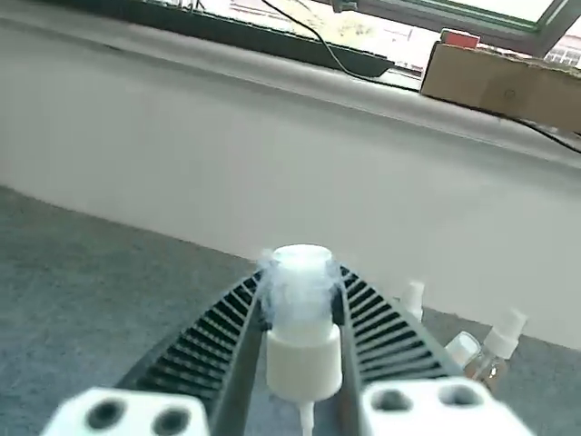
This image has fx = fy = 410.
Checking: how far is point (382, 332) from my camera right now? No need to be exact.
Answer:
10 cm
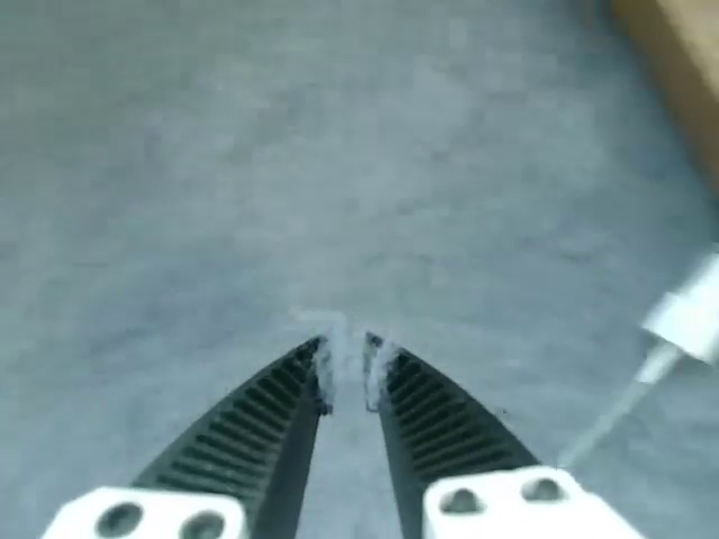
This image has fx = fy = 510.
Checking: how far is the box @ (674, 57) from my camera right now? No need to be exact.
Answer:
19 cm
